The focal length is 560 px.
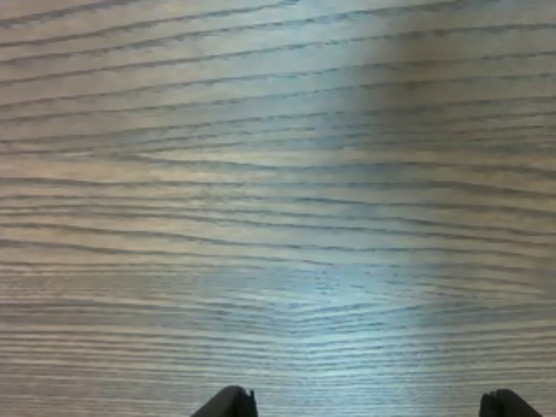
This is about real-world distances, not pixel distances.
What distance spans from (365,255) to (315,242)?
0.89 inches

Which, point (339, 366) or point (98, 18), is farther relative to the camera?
point (339, 366)

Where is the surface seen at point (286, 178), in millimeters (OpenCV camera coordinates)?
(5, -12, 235)

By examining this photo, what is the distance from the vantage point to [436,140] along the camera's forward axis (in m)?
0.216

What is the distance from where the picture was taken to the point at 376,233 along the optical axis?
0.237 m

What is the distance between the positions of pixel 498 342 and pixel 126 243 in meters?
0.175

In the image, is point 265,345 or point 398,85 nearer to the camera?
point 398,85

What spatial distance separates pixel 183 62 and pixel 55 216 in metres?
0.094

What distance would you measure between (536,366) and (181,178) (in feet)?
0.598

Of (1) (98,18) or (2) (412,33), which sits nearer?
(2) (412,33)

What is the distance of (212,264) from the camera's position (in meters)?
0.258

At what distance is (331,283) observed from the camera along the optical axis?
0.250 m

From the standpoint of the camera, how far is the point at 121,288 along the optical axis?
27.3 centimetres

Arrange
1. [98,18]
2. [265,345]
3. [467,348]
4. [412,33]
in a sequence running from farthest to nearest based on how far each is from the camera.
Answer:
[265,345], [467,348], [98,18], [412,33]

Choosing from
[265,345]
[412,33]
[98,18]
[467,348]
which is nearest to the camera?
[412,33]

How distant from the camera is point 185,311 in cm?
27.1

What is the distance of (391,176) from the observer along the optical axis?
225 mm

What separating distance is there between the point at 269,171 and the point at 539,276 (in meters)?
0.125

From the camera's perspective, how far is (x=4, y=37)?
0.236 metres

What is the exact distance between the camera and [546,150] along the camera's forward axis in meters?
0.208

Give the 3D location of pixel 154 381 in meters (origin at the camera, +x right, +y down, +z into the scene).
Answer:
(-0.061, 0.087, 0.292)

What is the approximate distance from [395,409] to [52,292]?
0.174 metres

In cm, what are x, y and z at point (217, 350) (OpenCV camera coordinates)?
(-2.8, 6.9, 27.7)
